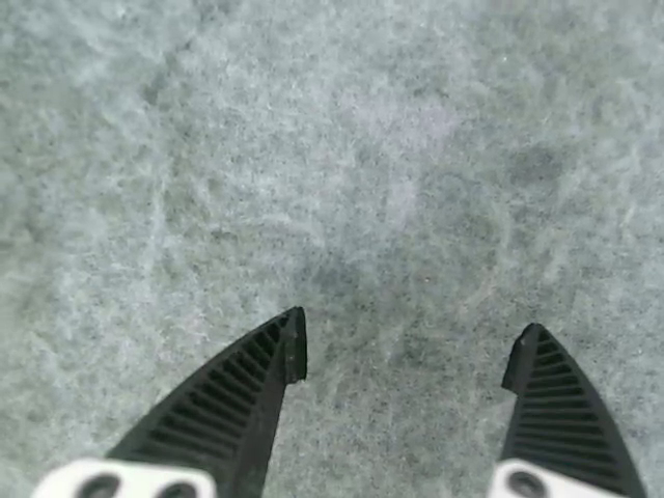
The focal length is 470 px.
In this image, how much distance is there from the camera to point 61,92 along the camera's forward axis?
0.13 meters

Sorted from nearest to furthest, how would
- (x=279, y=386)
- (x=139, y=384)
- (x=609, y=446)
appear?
1. (x=609, y=446)
2. (x=279, y=386)
3. (x=139, y=384)

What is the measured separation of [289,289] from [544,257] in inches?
3.17

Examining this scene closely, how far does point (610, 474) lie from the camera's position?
8.2 centimetres

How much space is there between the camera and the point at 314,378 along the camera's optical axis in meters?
0.14

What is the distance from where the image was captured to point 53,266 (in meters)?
0.14

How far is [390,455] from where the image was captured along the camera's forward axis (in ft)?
0.48

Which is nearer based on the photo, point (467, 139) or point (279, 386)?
point (279, 386)

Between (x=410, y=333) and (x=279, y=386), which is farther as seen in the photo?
(x=410, y=333)

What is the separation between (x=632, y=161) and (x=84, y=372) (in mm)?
180

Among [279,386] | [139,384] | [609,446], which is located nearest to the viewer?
[609,446]

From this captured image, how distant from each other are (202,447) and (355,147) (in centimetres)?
9.3

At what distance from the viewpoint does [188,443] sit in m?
0.08

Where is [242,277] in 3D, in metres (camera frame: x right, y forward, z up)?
(-0.026, 0.141, -0.010)

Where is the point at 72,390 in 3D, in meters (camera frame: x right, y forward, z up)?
(-0.075, 0.138, -0.042)

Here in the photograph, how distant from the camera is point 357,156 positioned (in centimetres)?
14.2

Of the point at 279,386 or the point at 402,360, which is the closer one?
the point at 279,386

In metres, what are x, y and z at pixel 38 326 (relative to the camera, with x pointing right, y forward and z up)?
(-0.084, 0.136, -0.023)

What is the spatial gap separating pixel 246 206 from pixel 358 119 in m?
0.04

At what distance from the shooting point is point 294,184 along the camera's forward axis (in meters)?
0.14

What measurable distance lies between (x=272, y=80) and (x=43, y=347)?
10.3 centimetres

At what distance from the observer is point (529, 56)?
0.15 metres

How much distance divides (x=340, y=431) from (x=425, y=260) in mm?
58
